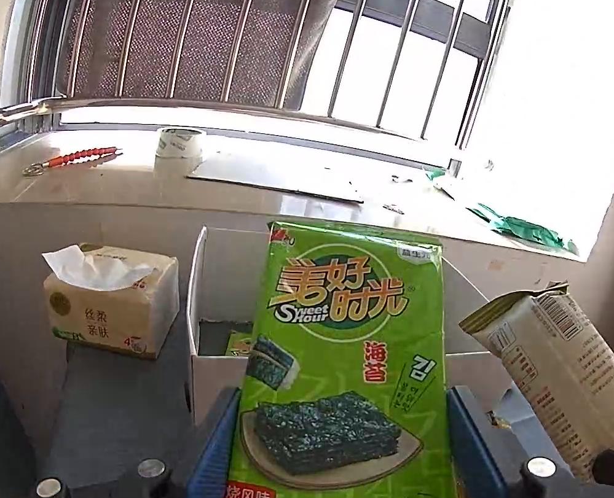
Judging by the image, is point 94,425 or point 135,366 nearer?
point 94,425

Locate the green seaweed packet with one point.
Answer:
(348,409)

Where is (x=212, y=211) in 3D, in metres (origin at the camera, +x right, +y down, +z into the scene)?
(-0.116, -0.047, 0.457)

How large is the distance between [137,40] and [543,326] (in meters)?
0.911

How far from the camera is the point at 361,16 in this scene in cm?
78.6

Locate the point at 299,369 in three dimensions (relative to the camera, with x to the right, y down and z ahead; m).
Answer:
(-0.003, 0.038, 0.115)

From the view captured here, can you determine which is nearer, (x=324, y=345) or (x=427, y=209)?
(x=324, y=345)

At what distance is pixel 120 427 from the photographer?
0.277m

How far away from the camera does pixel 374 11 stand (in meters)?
0.779

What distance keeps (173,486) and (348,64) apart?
0.922m

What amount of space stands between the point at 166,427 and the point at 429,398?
0.266 m

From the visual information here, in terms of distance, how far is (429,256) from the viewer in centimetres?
14.6

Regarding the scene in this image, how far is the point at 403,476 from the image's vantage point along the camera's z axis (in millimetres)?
93

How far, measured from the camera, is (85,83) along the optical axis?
717 millimetres

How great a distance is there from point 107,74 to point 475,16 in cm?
99.6

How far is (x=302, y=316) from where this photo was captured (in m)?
0.127

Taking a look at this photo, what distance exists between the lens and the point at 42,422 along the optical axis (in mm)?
531

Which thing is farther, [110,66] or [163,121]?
[163,121]
